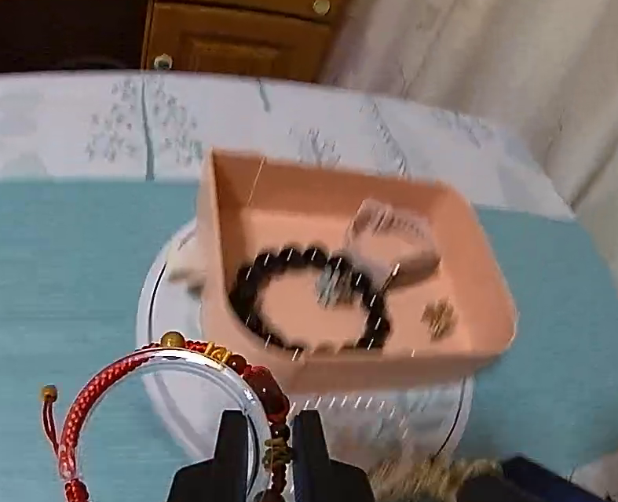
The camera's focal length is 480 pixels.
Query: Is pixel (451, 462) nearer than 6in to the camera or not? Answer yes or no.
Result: no
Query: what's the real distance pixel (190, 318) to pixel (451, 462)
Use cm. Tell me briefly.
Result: In the real scene, pixel (190, 318) and pixel (451, 462) are separated by 16.7cm, point to point.
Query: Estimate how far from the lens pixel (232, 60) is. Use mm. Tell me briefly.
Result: The estimated depth of pixel (232, 60) from the camera is 860mm.
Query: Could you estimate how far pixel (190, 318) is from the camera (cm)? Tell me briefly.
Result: The distance from the camera to pixel (190, 318) is 25.2cm.
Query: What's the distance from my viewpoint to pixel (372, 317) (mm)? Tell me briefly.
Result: The camera sees pixel (372, 317) at a depth of 279mm.
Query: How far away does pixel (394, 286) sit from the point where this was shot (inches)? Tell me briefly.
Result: The distance between the lens and pixel (394, 286) is 11.9in.
